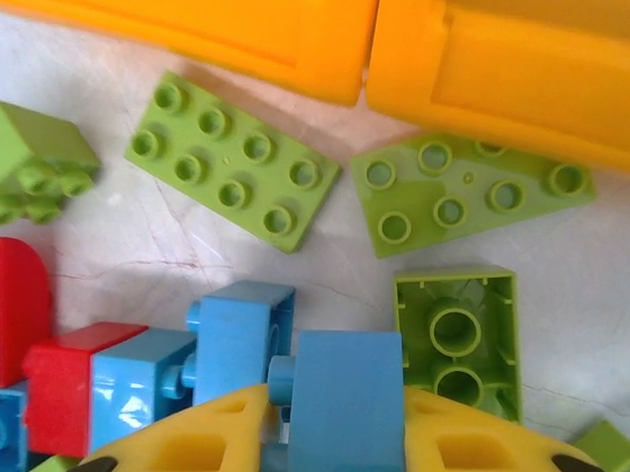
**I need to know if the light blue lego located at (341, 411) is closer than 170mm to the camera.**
Yes

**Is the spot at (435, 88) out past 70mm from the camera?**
Yes

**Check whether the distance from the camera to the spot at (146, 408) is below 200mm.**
Yes

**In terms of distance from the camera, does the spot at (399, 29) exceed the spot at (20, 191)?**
No

